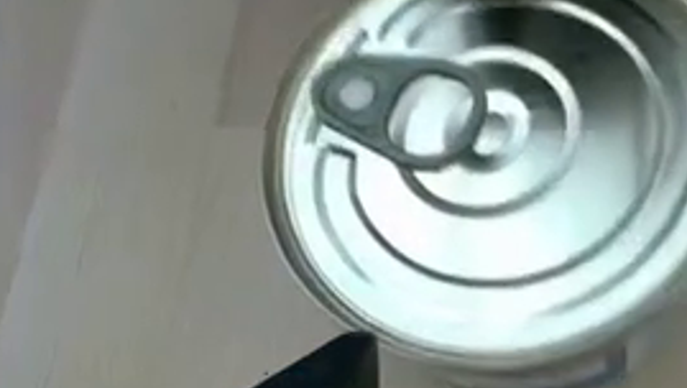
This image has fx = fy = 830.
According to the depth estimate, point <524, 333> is 5 inches from the camera.
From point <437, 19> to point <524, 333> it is 2 inches.
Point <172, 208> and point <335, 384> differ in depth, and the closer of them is point <335, 384>.
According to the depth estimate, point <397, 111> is 5 inches from the camera.
